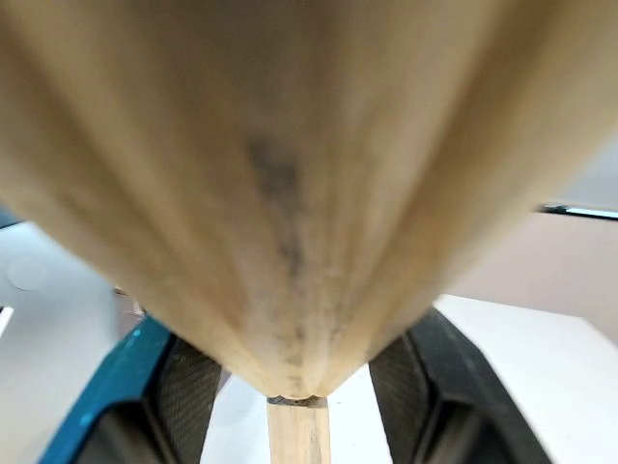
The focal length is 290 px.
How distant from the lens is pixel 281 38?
33 mm

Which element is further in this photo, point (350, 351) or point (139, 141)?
point (350, 351)

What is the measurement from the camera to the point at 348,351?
0.225 feet

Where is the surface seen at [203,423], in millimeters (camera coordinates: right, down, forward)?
(-26, 44, 74)

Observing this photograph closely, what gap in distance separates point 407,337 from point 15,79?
7.6 cm

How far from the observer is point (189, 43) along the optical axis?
34 mm

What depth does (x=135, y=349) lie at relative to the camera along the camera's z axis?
2.43 inches

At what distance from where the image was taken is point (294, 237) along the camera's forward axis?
0.156 feet

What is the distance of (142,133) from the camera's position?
39 mm

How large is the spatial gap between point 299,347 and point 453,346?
3.2 cm

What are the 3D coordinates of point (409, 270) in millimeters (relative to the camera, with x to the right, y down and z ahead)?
(20, 4, 55)

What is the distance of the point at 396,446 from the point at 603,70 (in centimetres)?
8.0

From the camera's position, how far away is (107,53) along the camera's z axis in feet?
0.11

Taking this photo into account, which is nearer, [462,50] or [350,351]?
[462,50]

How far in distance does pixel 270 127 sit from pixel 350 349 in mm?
52

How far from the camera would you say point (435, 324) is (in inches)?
2.57

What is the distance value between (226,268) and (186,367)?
3.0cm

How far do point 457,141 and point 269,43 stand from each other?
28 mm

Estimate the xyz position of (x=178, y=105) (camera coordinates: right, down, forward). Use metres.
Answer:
(-0.016, -0.018, 0.038)

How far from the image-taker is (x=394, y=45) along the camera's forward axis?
0.03 meters
